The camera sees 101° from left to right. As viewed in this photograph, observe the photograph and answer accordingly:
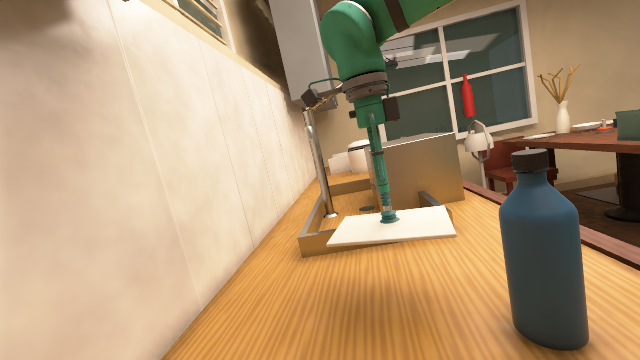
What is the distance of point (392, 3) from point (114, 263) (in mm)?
519

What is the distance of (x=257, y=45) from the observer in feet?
6.903

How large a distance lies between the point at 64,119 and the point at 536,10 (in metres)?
4.326

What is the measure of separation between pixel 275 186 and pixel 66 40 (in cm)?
83.9

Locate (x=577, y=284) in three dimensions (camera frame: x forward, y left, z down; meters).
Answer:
(0.277, -0.268, 0.109)

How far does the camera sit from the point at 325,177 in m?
0.992

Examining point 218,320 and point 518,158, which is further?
point 218,320

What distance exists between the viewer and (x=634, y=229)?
211.3 cm

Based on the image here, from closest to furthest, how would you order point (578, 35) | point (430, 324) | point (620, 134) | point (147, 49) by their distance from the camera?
point (430, 324) < point (147, 49) < point (620, 134) < point (578, 35)

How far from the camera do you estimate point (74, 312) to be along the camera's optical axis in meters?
0.320

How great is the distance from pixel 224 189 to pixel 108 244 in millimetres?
359

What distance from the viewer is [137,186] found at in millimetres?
447

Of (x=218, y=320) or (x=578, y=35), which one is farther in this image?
(x=578, y=35)

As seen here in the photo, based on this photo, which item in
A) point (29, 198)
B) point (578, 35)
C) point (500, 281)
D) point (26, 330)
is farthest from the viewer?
point (578, 35)

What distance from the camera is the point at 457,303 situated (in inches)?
15.76

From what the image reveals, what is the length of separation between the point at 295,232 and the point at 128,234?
1.804 feet

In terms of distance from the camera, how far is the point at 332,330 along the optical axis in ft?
1.320

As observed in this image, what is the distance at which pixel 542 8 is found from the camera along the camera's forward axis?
9.972ft

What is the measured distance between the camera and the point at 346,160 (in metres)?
2.209

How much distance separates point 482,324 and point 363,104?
34.3 cm

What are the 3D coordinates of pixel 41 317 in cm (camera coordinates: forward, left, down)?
(28.9, 30.2, 14.9)

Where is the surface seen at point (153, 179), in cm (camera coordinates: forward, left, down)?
(48.5, 30.4, -0.1)

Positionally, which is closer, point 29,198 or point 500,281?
point 29,198
